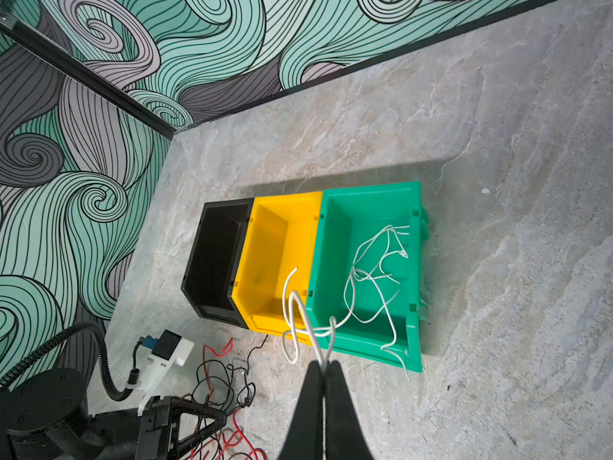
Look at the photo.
In this photo, of the spot at (149, 248) and the spot at (550, 110), the one closer to the camera is the spot at (550, 110).
The spot at (338, 350) appears at a camera distance of thirty-one centimetres.
The scene depth at the spot at (414, 314) is twenty-three centimetres.
Taking the spot at (395, 387) as the reference, the spot at (48, 276) is farther away by thirty-four centimetres.
From the lens, the spot at (267, 92) is about sixty-three centimetres away.
Between the spot at (338, 350) and the spot at (48, 276), the distance is seventy-one centimetres.
